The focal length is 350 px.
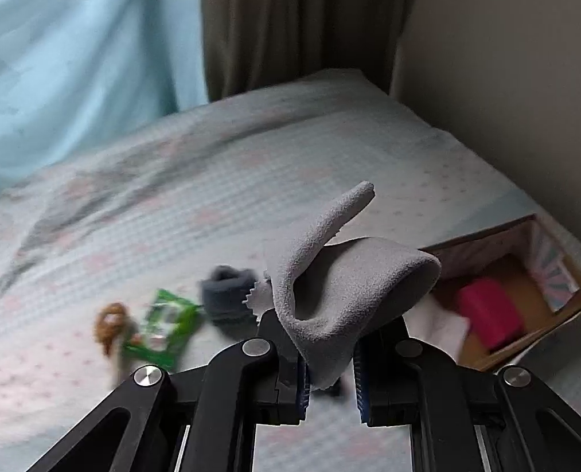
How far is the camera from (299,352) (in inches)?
3.29

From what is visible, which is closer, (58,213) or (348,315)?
(348,315)

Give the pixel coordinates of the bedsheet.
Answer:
(46, 402)

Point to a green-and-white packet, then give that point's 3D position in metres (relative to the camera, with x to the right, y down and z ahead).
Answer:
[163,320], at (-0.172, 0.117, 0.449)

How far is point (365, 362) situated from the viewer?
0.266 ft

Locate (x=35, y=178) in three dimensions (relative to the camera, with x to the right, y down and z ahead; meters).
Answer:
(-0.542, -0.099, 0.596)

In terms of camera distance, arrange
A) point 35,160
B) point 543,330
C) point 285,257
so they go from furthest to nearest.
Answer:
point 35,160
point 543,330
point 285,257

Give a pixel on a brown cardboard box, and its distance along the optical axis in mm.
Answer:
(522, 299), 445 mm

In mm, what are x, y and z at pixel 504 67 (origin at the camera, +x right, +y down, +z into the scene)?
(470, -365, 612)

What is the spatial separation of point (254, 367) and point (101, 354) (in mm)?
464

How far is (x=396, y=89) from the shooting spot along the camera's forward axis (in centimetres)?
95.6

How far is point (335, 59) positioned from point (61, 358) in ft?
3.183

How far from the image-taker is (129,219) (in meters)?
0.580

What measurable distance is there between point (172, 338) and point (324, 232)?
0.405 meters

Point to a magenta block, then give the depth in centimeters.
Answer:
(490, 313), 40.9 centimeters

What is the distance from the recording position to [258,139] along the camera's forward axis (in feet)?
2.257

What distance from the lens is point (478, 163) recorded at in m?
0.658

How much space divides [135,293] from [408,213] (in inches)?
18.23

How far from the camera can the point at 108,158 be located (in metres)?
0.605

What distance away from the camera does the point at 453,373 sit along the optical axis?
6.8cm

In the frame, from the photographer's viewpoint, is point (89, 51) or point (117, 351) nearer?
point (117, 351)

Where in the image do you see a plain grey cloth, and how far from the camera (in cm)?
(344,293), 8.4 cm
